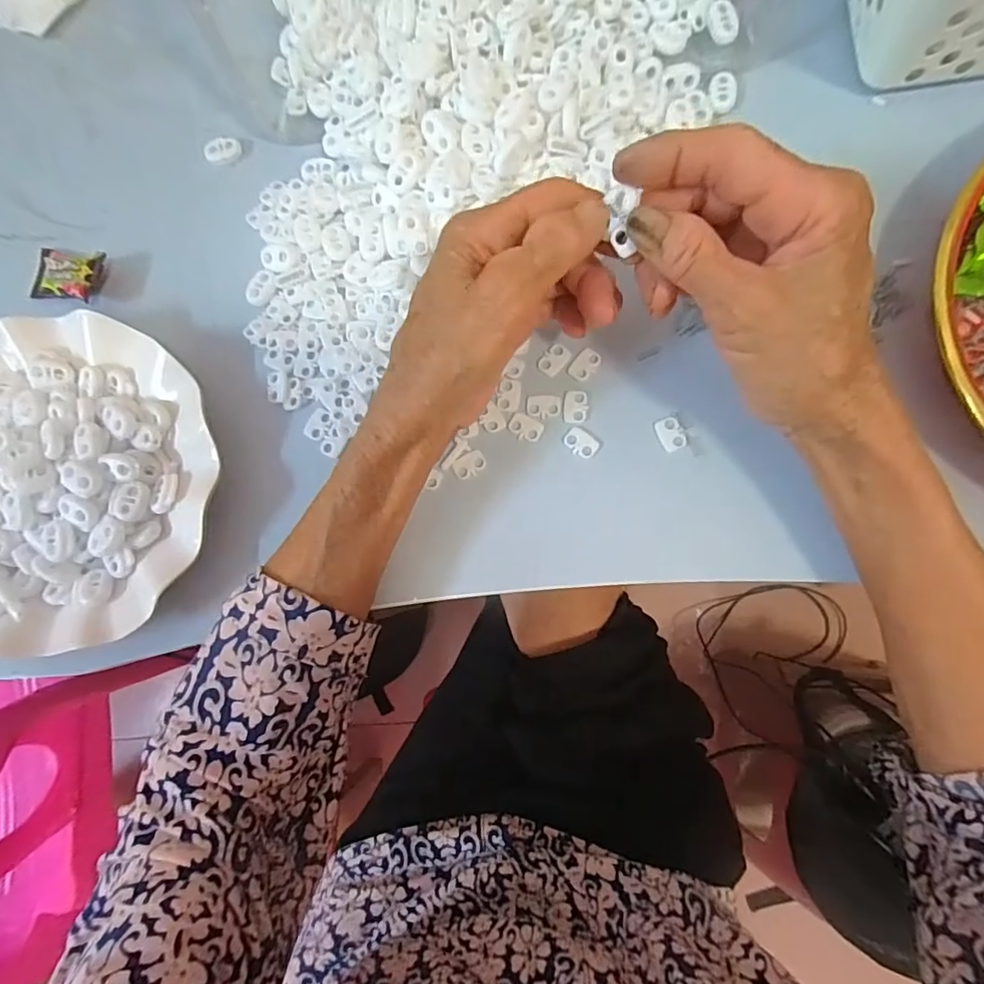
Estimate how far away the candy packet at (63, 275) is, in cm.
31.8
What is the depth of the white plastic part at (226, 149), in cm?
32.3
